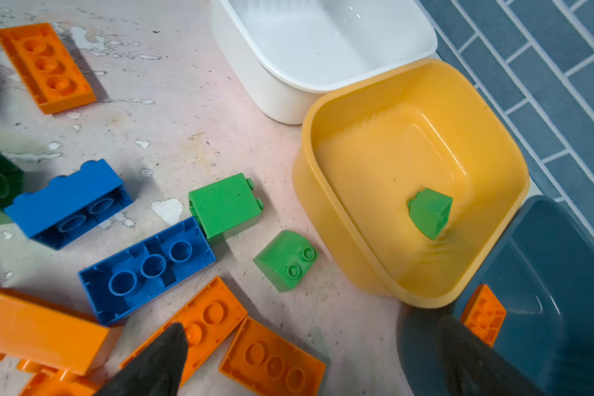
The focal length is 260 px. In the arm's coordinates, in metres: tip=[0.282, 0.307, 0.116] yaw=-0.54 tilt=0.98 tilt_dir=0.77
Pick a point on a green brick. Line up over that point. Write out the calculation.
Green brick: pixel (284, 262)
Going straight down, the gripper lands at: (256, 328)
Gap right in the image: about 0.012 m
Gap up in the image: about 0.038 m
Image right, in the arm's axes = (cos(yaw), sin(yaw)) = (cos(-0.54), sin(-0.54)) = (0.858, -0.514)
Image up, in the arm's axes = (-sin(yaw), cos(yaw)) = (0.514, 0.858)
Move = gap right * image right + gap up * image up = 0.012 * (0.858, -0.514) + 0.038 * (0.514, 0.858) = (0.030, 0.026) m
Target = tip + move = (0.282, 0.307) + (0.030, 0.026) = (0.312, 0.333) m
Distance to move = sqrt(0.030^2 + 0.026^2) = 0.040 m
Lined up already (within 0.02 m)? 0.040 >= 0.02, so no
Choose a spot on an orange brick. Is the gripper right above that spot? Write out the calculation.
Orange brick: pixel (264, 363)
Going straight down, the gripper lands at: (256, 328)
Gap right in the image: about 0.008 m
Gap up in the image: about -0.019 m
Image right, in the arm's axes = (cos(yaw), sin(yaw)) = (cos(-0.54), sin(-0.54)) = (0.858, -0.514)
Image up, in the arm's axes = (-sin(yaw), cos(yaw)) = (0.514, 0.858)
Move = gap right * image right + gap up * image up = 0.008 * (0.858, -0.514) + (-0.019) * (0.514, 0.858) = (-0.003, -0.020) m
Target = tip + move = (0.282, 0.307) + (-0.003, -0.020) = (0.279, 0.287) m
Distance to move = sqrt((-0.003)^2 + (-0.020)^2) = 0.02022 m
Lined up (within 0.02 m)? 0.02022 >= 0.02, so no
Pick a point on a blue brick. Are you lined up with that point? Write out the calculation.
Blue brick: pixel (54, 214)
Going straight down, the gripper lands at: (256, 328)
Gap right in the image: about -0.117 m
Gap up in the image: about 0.052 m
Image right, in the arm's axes = (cos(yaw), sin(yaw)) = (cos(-0.54), sin(-0.54)) = (0.858, -0.514)
Image up, in the arm's axes = (-sin(yaw), cos(yaw)) = (0.514, 0.858)
Move = gap right * image right + gap up * image up = -0.117 * (0.858, -0.514) + 0.052 * (0.514, 0.858) = (-0.074, 0.105) m
Target = tip + move = (0.282, 0.307) + (-0.074, 0.105) = (0.208, 0.412) m
Distance to move = sqrt((-0.074)^2 + 0.105^2) = 0.128 m
Lined up (within 0.02 m)? 0.128 >= 0.02, so no
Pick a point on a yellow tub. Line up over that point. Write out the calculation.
Yellow tub: pixel (406, 132)
Going straight down, the gripper lands at: (256, 328)
Gap right in the image: about 0.168 m
Gap up in the image: about 0.200 m
Image right, in the arm's axes = (cos(yaw), sin(yaw)) = (cos(-0.54), sin(-0.54)) = (0.858, -0.514)
Image up, in the arm's axes = (-sin(yaw), cos(yaw)) = (0.514, 0.858)
Move = gap right * image right + gap up * image up = 0.168 * (0.858, -0.514) + 0.200 * (0.514, 0.858) = (0.247, 0.085) m
Target = tip + move = (0.282, 0.307) + (0.247, 0.085) = (0.529, 0.392) m
Distance to move = sqrt(0.247^2 + 0.085^2) = 0.261 m
Lined up already (within 0.02 m)? 0.261 >= 0.02, so no
